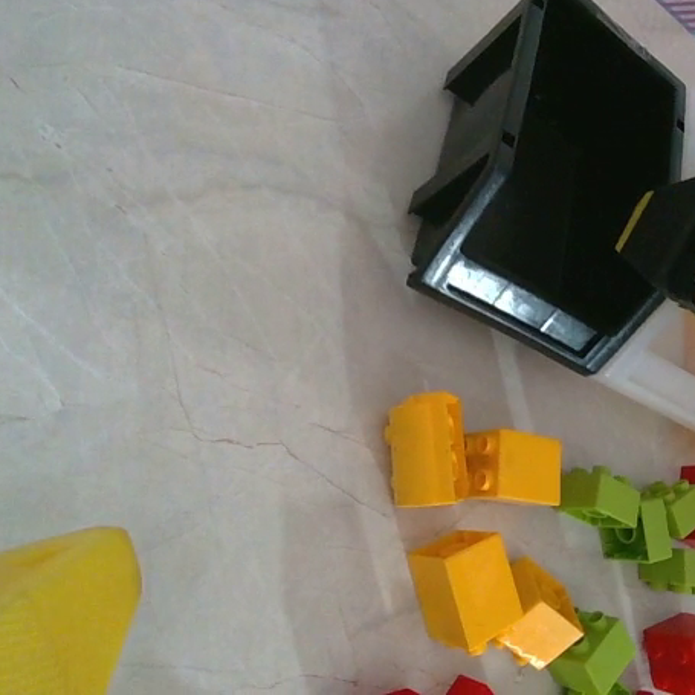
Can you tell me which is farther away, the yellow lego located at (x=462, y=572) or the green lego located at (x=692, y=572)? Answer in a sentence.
Of the yellow lego located at (x=462, y=572) and the green lego located at (x=692, y=572), the one sitting further away is the green lego.
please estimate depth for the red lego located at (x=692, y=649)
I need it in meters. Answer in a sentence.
The red lego located at (x=692, y=649) lies at roughly 0.313m from the camera.
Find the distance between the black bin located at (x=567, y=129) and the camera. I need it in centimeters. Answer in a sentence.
Looking through the camera, the black bin located at (x=567, y=129) is about 38.0cm away.
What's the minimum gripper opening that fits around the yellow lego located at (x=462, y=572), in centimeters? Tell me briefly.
The yellow lego located at (x=462, y=572) is roughly 4.3cm across.
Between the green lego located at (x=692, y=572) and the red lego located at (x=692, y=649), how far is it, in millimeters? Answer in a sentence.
The segment joining the red lego located at (x=692, y=649) and the green lego located at (x=692, y=572) has a length of 39mm.
